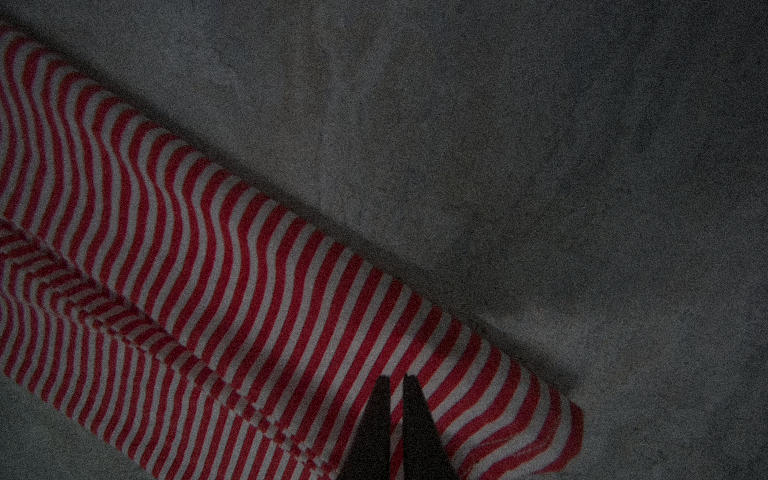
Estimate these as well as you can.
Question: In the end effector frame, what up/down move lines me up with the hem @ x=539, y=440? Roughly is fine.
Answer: Down 2 centimetres.

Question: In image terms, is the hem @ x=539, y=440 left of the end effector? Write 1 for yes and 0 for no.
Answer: 0

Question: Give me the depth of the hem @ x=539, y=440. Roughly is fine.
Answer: 10 centimetres.

